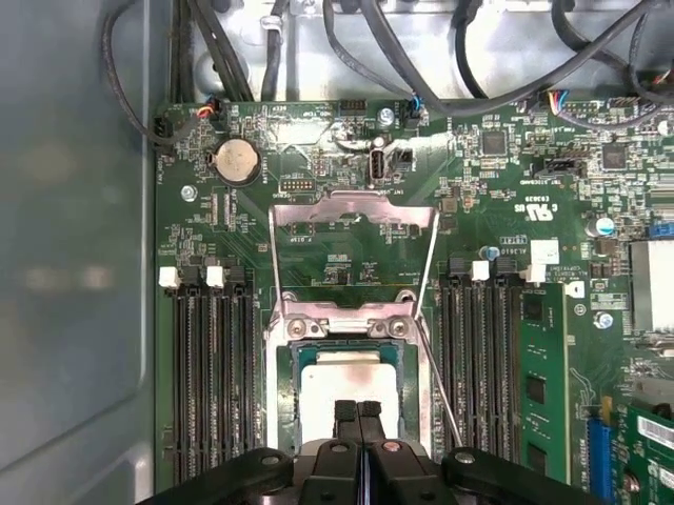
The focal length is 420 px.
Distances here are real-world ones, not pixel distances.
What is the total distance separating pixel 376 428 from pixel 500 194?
0.411 feet

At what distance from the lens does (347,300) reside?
0.643 feet

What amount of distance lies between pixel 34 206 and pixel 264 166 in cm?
9.9

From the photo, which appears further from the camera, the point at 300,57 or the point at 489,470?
the point at 300,57

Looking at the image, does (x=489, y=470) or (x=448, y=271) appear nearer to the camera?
(x=489, y=470)

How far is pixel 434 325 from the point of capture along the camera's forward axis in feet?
0.638

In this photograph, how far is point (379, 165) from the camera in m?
0.188

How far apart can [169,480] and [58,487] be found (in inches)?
2.67

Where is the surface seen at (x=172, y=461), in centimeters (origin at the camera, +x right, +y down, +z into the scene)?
(-7.5, 9.4, 19.1)

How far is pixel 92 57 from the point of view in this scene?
15.2 centimetres

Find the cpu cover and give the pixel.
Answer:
[352,205]

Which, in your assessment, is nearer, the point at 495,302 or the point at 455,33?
the point at 495,302

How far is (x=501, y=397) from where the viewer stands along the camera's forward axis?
191mm

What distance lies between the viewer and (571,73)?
0.621 feet

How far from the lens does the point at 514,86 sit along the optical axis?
8.46 inches

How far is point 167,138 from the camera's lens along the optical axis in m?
0.185

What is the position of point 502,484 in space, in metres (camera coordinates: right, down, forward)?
(0.038, 0.051, 0.094)

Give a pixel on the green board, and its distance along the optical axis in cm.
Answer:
(190, 242), 19.8 cm

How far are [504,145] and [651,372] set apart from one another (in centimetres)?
12.7
